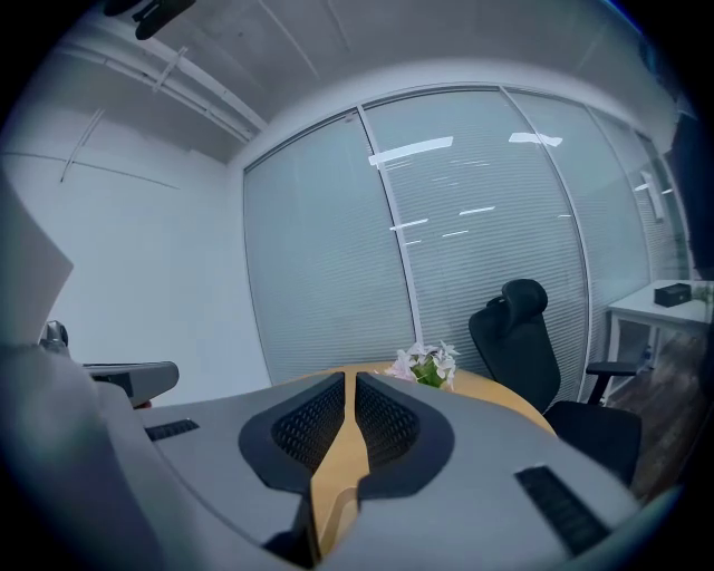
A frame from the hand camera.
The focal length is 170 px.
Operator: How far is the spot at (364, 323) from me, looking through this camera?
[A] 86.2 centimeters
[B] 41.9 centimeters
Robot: A
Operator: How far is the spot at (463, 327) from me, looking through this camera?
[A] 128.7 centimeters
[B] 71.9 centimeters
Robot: B
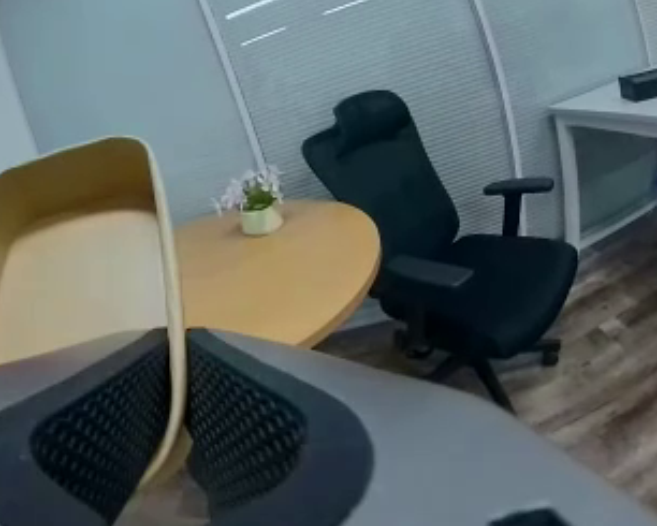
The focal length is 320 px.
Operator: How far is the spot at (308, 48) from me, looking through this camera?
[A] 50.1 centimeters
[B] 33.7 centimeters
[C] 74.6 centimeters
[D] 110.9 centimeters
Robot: D
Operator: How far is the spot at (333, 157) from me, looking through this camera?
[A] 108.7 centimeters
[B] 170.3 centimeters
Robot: A
